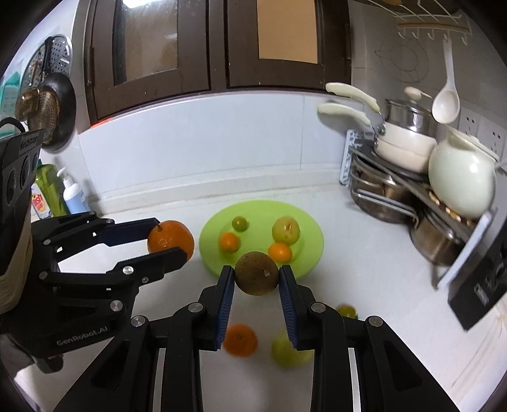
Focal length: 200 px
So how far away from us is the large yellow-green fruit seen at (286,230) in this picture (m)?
About 0.313 meters.
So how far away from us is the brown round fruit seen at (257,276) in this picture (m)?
About 0.107 meters.
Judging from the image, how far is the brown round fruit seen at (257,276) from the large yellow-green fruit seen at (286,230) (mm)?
About 212 millimeters.
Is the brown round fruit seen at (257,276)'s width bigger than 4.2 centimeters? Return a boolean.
False
